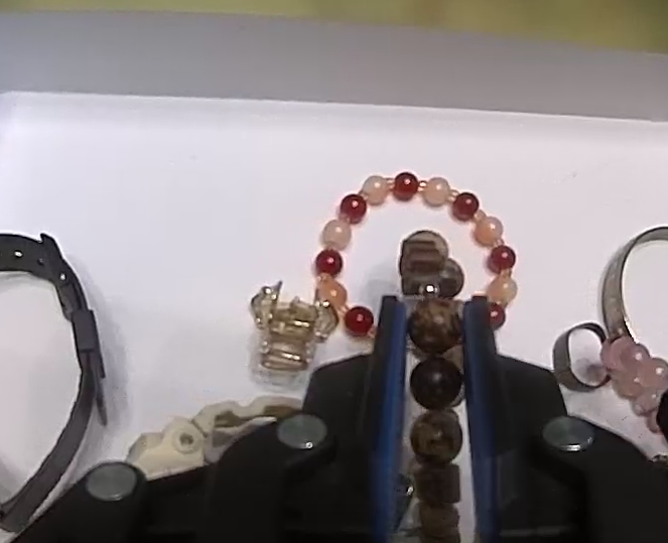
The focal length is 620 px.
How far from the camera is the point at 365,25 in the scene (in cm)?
16.5

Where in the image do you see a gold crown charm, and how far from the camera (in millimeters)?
(290, 328), 155 millimeters

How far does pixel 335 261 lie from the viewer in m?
0.17

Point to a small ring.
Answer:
(572, 359)

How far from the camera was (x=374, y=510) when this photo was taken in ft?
0.25

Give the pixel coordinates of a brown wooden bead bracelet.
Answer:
(436,384)

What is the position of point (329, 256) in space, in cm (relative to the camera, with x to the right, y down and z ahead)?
(-0.1, -0.4, 17.1)

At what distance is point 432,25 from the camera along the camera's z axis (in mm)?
166

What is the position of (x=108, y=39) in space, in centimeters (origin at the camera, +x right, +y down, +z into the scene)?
(-6.8, -6.4, 16.4)

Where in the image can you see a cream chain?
(189, 434)

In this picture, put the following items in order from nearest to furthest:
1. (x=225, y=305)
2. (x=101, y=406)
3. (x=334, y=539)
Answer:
(x=334, y=539) → (x=101, y=406) → (x=225, y=305)

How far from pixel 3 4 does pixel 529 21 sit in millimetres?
156

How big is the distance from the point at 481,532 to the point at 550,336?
0.353ft

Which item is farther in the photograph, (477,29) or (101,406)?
(477,29)

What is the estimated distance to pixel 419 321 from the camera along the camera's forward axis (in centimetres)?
12.7

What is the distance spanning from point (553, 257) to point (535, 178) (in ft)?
0.10

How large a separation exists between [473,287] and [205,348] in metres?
0.08

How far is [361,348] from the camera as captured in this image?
164 mm

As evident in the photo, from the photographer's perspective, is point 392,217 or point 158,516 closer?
point 158,516

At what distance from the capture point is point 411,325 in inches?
5.01

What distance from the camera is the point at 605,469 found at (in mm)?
72
